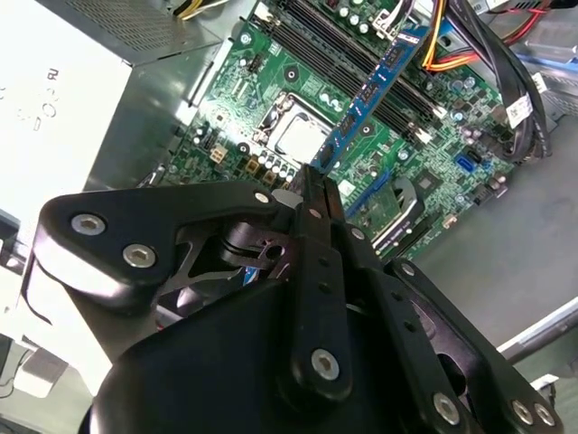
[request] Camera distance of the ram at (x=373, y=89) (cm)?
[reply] 17.1cm
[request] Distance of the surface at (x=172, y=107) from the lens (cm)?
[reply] 26.0cm
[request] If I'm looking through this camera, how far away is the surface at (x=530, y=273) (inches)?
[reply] 9.2in
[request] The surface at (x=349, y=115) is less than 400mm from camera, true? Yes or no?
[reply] Yes
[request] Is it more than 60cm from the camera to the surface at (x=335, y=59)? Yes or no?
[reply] No
